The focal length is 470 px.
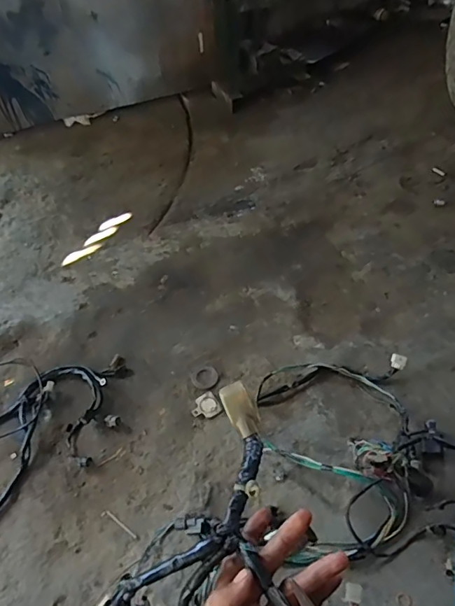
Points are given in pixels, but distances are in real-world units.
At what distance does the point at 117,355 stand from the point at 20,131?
102.5 cm

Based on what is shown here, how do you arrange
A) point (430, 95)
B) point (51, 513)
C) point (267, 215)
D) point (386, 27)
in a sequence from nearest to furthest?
point (51, 513) → point (267, 215) → point (430, 95) → point (386, 27)

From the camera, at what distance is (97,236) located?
1.253 meters

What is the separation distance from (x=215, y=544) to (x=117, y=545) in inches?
18.10

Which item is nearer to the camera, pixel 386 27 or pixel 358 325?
pixel 358 325

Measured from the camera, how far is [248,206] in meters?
1.309

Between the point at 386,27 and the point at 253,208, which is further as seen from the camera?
the point at 386,27

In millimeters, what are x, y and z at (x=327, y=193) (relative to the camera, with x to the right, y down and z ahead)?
(282, -309, 1325)

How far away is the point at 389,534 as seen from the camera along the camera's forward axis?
718 mm

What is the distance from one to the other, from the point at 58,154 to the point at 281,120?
73.9 cm

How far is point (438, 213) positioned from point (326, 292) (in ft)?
1.375

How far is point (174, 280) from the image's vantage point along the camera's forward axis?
1.145 metres

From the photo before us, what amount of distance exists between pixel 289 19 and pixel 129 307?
4.965 feet

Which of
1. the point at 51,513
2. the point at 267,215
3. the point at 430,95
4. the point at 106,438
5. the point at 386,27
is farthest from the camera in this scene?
the point at 386,27

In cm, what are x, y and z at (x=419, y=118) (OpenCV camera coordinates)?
(61.5, -59.0, 150.2)

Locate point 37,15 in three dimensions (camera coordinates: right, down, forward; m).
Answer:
(-0.558, -0.845, 1.377)

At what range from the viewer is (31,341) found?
104.6cm

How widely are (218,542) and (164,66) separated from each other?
162.3cm

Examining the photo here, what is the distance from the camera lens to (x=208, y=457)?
843mm

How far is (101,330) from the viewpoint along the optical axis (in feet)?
3.468

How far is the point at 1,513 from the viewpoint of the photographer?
0.810m

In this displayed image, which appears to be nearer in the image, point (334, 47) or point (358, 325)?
point (358, 325)

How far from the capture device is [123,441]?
0.883 meters
